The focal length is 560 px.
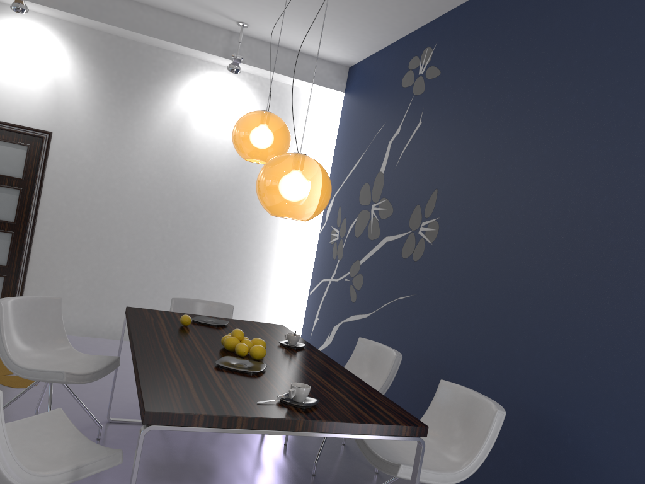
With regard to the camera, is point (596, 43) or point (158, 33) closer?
point (596, 43)

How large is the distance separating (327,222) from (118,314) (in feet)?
8.20

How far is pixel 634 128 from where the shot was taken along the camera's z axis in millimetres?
2745

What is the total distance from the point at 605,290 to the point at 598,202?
463 millimetres

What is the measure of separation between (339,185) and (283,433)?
4343 mm

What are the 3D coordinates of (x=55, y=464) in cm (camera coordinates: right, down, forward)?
(-98, 82, 205)

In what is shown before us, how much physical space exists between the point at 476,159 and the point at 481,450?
2033mm

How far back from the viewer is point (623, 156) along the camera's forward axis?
2.78 m

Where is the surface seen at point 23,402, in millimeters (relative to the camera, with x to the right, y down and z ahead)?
(-2051, 1100, 3833)

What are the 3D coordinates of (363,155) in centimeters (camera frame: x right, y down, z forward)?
(42, -88, 571)

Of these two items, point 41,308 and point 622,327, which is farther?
point 41,308

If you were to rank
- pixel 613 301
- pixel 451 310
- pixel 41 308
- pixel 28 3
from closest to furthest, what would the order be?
pixel 613 301 < pixel 41 308 < pixel 451 310 < pixel 28 3

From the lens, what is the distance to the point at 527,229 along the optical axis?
10.9 ft

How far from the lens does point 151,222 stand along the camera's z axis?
6.13 meters

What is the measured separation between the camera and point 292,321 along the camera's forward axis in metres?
6.78

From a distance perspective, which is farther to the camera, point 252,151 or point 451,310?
point 451,310

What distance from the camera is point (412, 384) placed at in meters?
4.19

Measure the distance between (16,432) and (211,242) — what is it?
165 inches

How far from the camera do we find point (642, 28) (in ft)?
9.18

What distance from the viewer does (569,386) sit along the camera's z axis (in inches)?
112

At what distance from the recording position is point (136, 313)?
11.8ft

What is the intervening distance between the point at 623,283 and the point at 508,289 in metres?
0.79

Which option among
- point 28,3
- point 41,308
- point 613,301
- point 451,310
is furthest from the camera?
point 28,3
